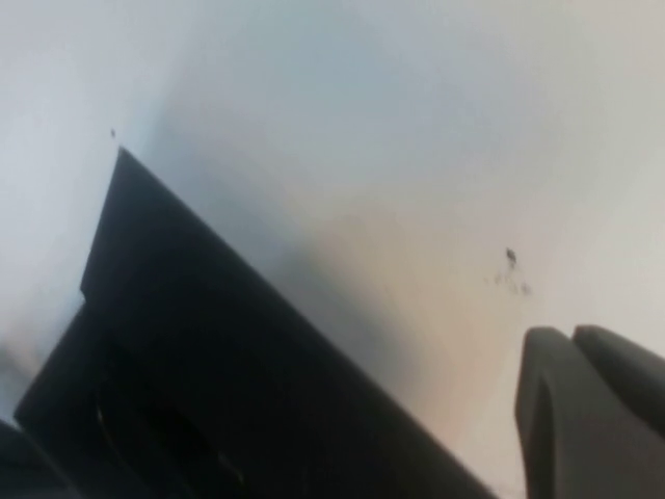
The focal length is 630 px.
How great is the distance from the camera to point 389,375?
243 millimetres

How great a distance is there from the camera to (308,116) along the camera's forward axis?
0.255 meters

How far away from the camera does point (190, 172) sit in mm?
282

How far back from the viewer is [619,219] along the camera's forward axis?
0.210 meters

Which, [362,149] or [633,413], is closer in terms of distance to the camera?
[633,413]

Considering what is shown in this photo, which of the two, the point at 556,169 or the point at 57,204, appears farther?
the point at 57,204

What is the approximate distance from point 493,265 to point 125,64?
0.192 metres

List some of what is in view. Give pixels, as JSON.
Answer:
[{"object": "case", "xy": [208, 365]}]

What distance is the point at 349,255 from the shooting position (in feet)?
0.817

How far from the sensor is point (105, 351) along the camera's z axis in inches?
10.18

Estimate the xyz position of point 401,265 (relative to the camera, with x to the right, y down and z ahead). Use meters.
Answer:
(0.027, 0.001, 0.241)

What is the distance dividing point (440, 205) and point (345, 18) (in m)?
0.084

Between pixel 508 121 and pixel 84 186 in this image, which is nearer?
pixel 508 121

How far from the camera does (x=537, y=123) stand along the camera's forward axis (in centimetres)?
22.0

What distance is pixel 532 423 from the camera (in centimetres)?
11.0

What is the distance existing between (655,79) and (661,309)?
74mm

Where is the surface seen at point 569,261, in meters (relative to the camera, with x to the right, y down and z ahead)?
(0.082, -0.001, 0.216)

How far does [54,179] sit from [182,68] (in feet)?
0.293
